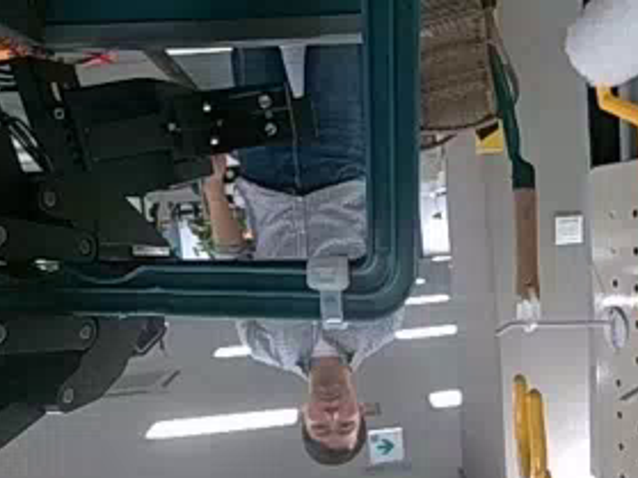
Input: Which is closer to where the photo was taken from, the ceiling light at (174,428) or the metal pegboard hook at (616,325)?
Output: the metal pegboard hook
